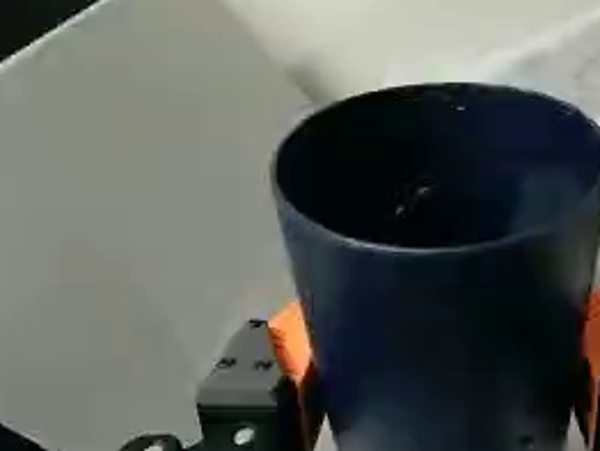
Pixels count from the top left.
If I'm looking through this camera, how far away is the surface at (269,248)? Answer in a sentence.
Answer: The surface at (269,248) sits 47.9 cm from the camera.
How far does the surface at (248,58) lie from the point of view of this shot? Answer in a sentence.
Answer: The estimated depth of the surface at (248,58) from the camera is 50.8 cm.
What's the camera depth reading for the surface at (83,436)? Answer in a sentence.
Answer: The depth at the surface at (83,436) is 37.7 cm.
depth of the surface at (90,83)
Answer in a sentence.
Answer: In this image, the depth of the surface at (90,83) is roughly 42.4 cm.
